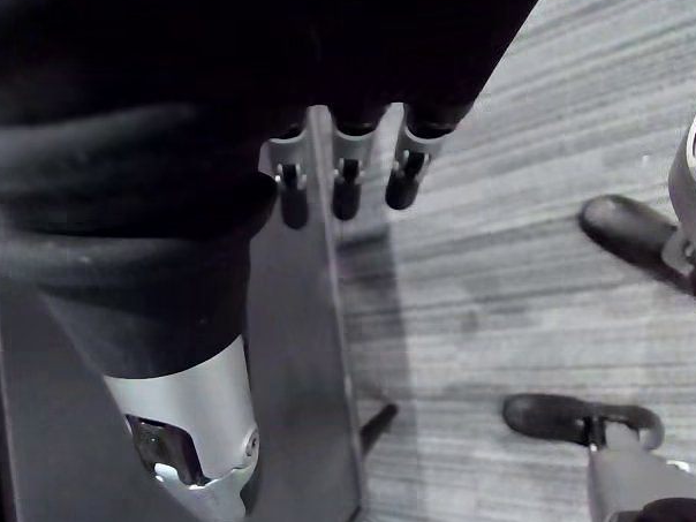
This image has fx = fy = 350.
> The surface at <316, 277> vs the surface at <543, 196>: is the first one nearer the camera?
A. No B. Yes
B.
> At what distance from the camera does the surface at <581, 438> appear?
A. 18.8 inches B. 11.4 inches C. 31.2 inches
A.
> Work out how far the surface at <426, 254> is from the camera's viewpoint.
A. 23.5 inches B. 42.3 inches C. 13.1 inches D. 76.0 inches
A.
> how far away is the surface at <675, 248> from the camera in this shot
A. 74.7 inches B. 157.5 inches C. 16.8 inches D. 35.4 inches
C.
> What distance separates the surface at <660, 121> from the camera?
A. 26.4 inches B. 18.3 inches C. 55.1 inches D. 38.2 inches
B.
